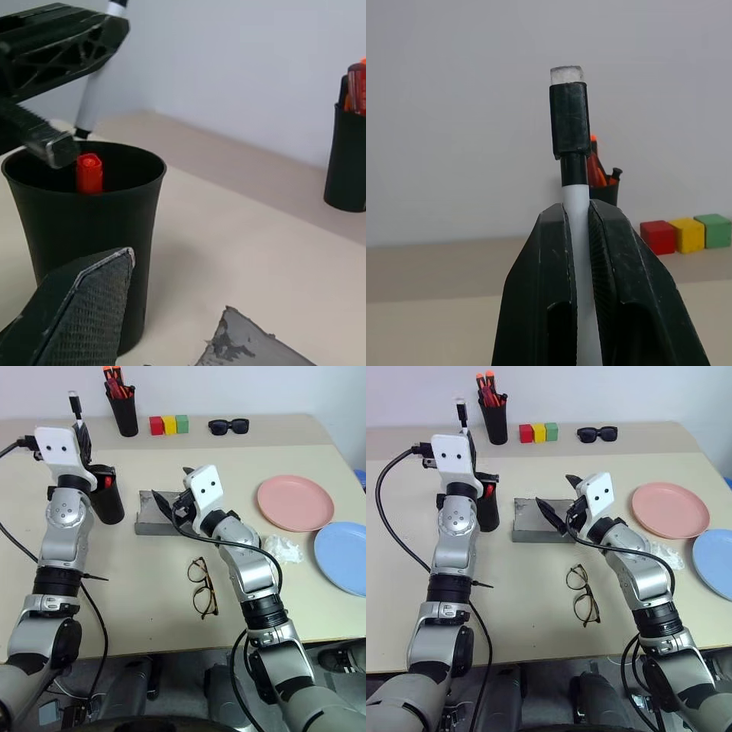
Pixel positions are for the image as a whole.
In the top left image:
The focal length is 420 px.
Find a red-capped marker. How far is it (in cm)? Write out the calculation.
Pixel: (89, 174)
Edges: (76, 173), (103, 173)
Size in pixels = 103 - 76 = 27 px
Physical size ~ 1.1 cm
Depth = focal length * physical size / size in pixels = 420 * 1.1 / 27 = 17.1 cm
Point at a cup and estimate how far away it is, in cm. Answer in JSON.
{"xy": [90, 235], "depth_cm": 19.4}
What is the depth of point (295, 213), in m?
0.476
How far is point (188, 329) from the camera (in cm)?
28.0
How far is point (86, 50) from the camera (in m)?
0.180
